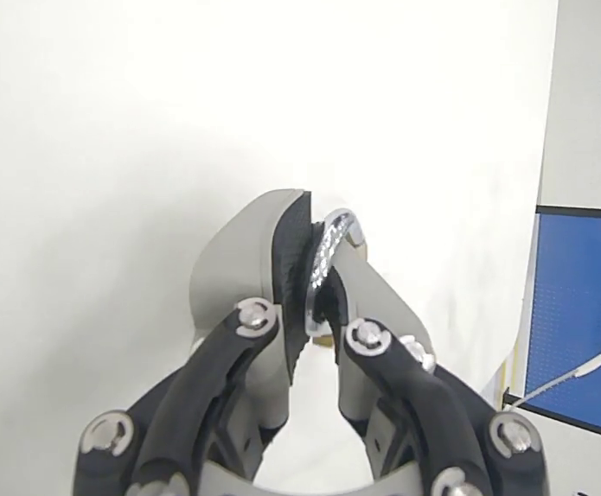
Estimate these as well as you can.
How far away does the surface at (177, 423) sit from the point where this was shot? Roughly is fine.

7 centimetres

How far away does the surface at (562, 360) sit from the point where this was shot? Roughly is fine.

269 centimetres

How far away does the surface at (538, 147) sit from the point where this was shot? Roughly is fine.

47 centimetres

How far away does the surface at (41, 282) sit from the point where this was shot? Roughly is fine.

10 centimetres

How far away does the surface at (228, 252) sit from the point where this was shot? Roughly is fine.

11 centimetres

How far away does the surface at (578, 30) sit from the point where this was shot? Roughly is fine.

224 centimetres

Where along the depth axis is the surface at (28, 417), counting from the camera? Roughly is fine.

11 centimetres

